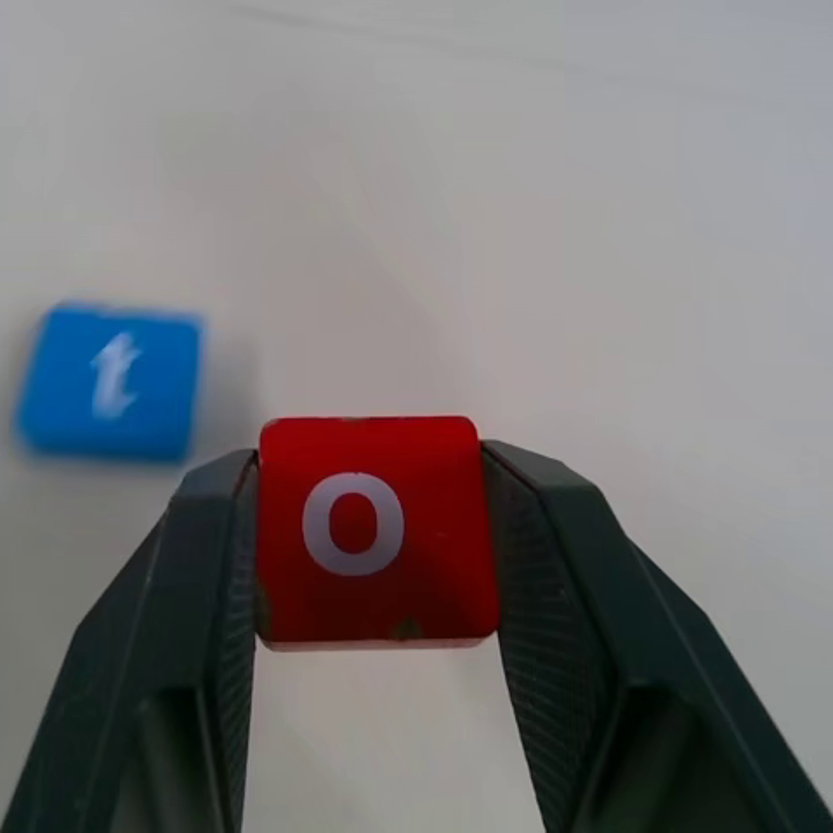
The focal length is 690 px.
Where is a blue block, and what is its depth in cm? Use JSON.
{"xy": [111, 377], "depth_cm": 13.7}
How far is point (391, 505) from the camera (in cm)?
9.4
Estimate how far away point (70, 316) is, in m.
0.144
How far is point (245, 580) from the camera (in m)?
0.080
